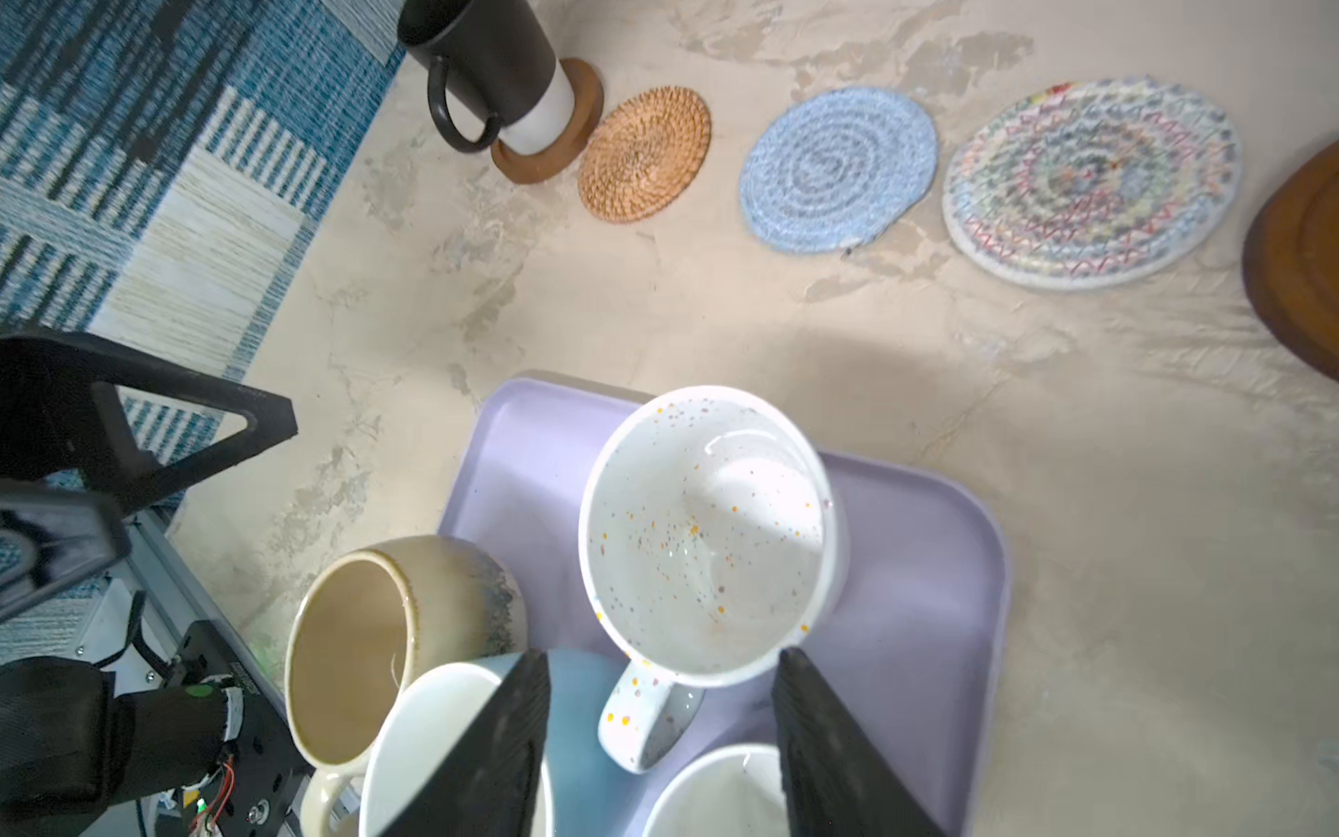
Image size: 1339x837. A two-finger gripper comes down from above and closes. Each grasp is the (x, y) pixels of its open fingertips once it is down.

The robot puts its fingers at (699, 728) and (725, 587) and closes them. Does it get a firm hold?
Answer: Yes

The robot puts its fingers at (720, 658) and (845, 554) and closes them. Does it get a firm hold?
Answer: No

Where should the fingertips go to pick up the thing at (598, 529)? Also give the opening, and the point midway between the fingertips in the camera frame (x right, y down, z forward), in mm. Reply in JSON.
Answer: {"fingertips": [[688, 694], [881, 514]], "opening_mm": 90, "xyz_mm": [41, 63, 163]}

